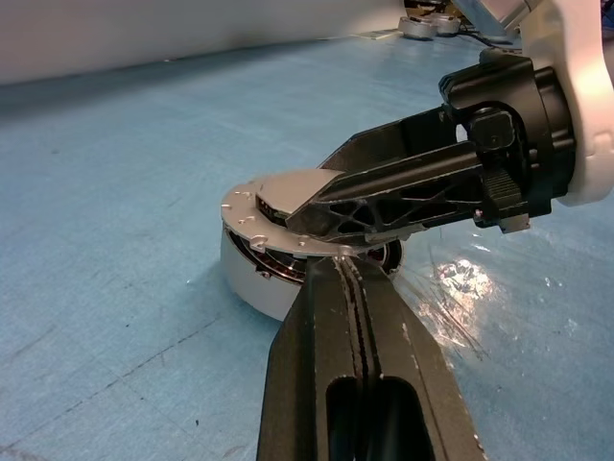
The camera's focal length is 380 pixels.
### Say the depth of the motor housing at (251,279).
Somewhere near 17 centimeters.

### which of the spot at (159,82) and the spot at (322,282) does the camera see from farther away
The spot at (159,82) is more distant.

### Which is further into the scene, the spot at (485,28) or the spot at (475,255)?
The spot at (475,255) lies farther out.

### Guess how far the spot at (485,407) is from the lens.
16 centimeters or so.

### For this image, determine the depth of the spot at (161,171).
Its depth is about 31 centimeters.

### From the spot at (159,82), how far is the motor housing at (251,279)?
43 centimeters or so.

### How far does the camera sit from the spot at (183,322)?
That's 18 centimeters.

